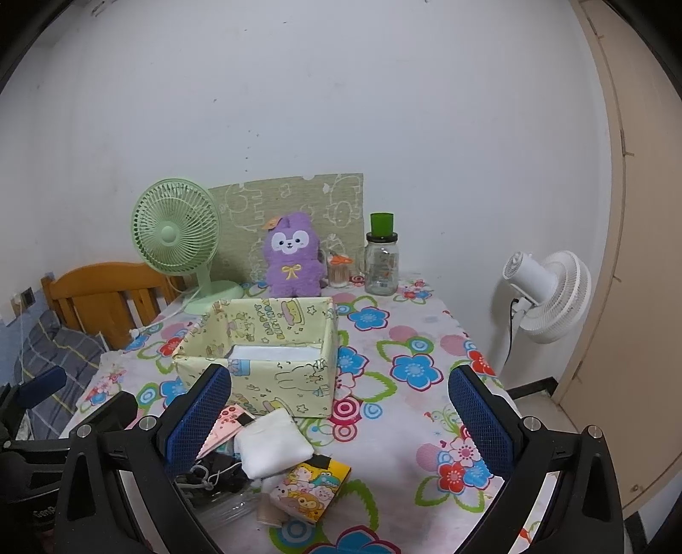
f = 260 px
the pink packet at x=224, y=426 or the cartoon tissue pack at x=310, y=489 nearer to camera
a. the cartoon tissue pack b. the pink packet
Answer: a.
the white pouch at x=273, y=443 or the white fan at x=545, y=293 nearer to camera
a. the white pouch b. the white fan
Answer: a.
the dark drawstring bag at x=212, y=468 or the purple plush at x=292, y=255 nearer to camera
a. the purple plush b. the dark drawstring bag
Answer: b.
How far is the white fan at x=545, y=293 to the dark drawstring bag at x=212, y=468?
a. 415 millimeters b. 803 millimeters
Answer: b.
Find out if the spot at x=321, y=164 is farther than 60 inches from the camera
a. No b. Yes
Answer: a.
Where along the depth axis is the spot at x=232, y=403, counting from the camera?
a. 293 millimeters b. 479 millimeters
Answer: a.
